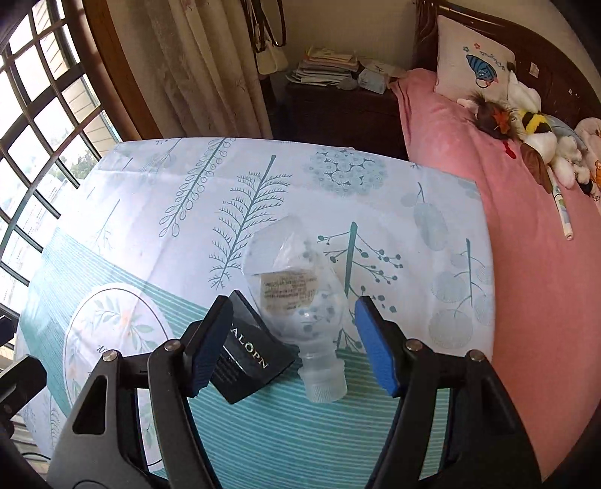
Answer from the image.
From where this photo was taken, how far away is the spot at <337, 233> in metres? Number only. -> 0.19
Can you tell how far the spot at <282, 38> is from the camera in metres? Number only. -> 0.68
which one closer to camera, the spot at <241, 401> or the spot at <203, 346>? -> spot at <203, 346>
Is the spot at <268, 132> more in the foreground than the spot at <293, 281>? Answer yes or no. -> No
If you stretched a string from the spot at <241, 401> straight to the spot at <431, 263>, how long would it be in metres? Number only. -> 0.18
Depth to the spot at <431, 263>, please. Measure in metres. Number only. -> 0.17
